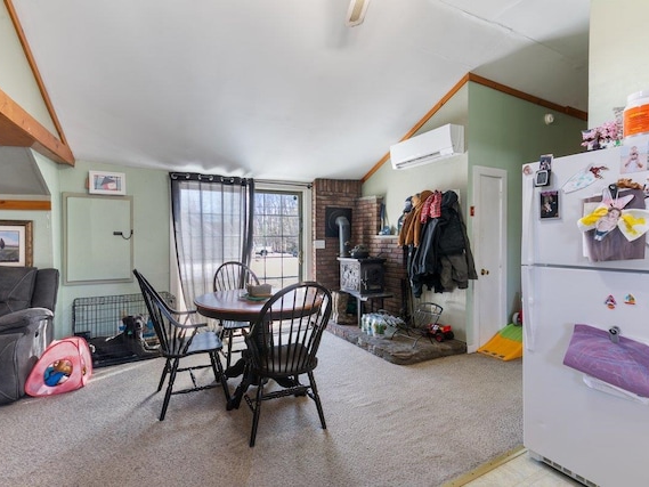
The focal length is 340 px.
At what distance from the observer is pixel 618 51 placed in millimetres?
2125

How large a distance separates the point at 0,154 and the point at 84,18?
1.68 meters

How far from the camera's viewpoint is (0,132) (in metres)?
2.57

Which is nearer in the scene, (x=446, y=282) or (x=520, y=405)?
(x=520, y=405)

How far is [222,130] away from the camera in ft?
11.7

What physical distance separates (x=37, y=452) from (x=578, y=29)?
4.90 metres

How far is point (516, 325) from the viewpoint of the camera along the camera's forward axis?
393 centimetres

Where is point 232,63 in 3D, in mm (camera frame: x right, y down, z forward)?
(-772, -1500, 2799)

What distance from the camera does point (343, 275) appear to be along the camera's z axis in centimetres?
466

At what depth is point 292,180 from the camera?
4.96 m

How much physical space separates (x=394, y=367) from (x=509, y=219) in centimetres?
218

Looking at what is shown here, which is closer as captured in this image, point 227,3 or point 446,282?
point 227,3

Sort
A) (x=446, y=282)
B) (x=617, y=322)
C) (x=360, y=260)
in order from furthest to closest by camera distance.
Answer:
(x=360, y=260) > (x=446, y=282) > (x=617, y=322)

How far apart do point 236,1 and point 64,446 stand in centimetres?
307

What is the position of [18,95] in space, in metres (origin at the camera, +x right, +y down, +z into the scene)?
(-2.28, -1.10, 2.45)

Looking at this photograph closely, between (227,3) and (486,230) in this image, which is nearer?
(227,3)

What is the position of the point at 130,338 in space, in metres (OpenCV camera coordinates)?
(-2.11, 1.03, 3.62)

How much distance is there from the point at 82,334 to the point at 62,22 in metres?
2.96

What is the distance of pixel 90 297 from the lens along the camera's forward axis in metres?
3.78

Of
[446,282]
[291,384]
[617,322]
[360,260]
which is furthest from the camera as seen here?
[360,260]

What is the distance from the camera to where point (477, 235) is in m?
3.67

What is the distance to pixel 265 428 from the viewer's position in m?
2.19

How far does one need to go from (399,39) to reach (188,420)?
3.34 metres
